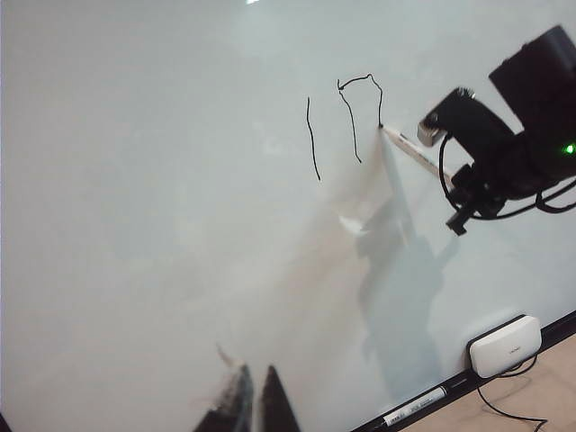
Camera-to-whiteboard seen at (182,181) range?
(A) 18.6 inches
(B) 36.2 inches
A
